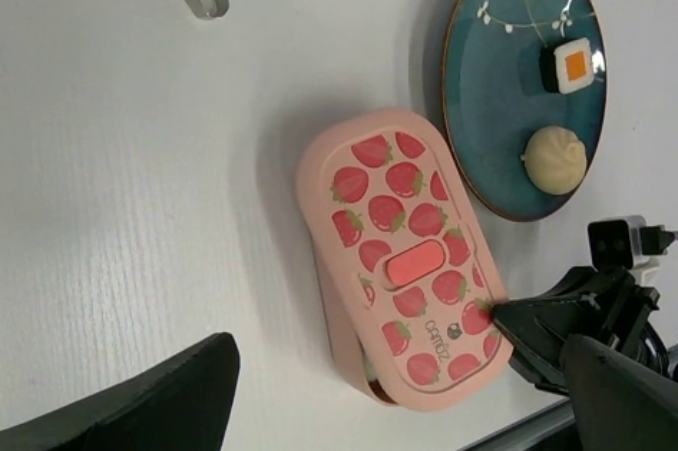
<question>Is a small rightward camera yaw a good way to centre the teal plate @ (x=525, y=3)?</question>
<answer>yes</answer>
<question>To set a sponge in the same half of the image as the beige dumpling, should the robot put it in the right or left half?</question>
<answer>right</answer>
